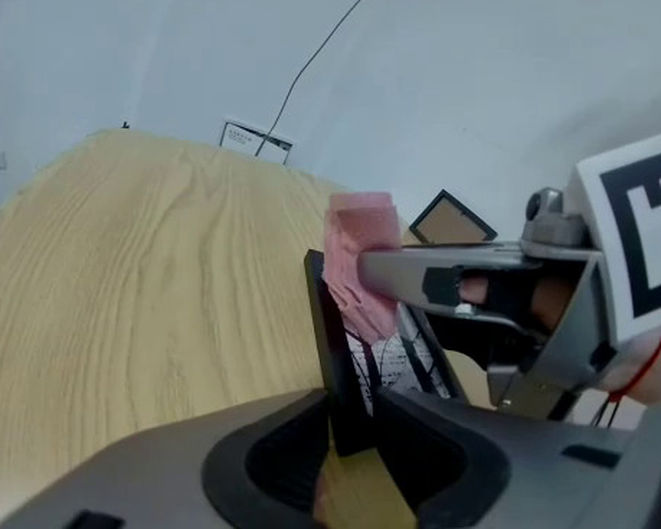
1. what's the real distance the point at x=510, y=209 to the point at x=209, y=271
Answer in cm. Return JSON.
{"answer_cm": 44.1}
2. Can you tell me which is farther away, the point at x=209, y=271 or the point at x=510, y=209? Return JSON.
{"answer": "point at x=510, y=209"}
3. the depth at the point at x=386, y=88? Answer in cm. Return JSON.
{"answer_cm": 59.3}
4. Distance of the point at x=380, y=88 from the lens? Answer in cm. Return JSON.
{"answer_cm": 61.6}
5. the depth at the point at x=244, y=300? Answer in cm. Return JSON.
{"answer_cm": 13.9}
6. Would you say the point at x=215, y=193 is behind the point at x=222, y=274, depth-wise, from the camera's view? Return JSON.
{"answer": true}
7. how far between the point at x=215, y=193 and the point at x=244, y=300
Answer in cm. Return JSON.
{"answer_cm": 14.6}
